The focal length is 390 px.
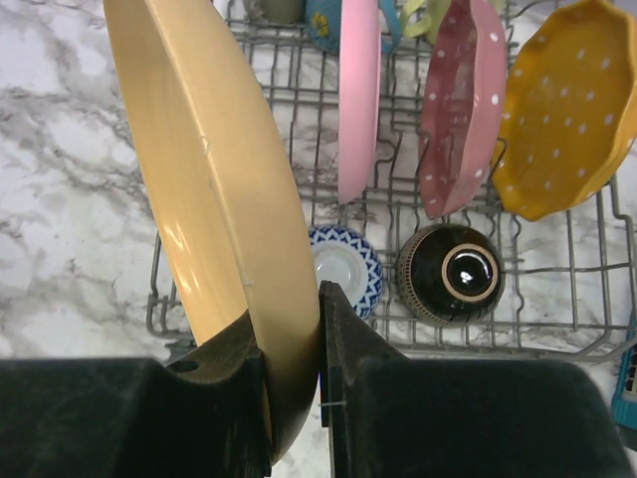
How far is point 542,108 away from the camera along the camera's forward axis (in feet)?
1.275

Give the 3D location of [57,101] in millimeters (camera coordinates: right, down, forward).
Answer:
(-310, -165, 452)

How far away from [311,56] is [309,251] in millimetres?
437

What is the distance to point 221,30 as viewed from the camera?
3.62 inches

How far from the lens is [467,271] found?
362 millimetres

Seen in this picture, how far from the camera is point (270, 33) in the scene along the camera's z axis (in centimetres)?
47.4

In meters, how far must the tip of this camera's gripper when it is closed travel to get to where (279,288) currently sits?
0.059

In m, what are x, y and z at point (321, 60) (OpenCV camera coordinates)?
(0.000, -0.220, 0.471)

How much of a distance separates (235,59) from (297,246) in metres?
0.046

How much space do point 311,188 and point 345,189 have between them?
12.5cm

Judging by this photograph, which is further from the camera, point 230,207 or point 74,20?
point 74,20

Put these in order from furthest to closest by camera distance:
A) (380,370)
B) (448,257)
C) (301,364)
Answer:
(448,257) → (301,364) → (380,370)

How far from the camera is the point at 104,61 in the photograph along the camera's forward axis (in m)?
0.462

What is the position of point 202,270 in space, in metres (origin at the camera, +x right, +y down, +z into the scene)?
(-0.073, 0.017, 0.238)

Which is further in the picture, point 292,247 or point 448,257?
point 448,257

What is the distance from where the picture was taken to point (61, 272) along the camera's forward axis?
0.420 meters

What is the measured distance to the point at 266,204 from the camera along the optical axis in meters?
0.087

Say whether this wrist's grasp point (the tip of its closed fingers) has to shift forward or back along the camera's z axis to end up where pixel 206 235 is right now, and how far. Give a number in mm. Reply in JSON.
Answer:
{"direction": "forward", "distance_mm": 82}

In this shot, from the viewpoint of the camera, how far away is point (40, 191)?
0.434 meters

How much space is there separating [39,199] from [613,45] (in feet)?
1.867

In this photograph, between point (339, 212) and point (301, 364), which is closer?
point (301, 364)

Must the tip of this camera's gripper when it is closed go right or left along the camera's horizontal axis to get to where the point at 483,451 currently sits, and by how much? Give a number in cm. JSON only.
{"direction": "right", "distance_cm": 1.8}

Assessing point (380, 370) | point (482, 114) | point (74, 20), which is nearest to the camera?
point (380, 370)

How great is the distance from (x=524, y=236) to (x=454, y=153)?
0.531 feet

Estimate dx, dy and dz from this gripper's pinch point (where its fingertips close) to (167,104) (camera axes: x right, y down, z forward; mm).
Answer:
(-75, -92, 55)

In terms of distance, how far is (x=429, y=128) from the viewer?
1.459ft

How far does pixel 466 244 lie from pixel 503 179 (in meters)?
0.122
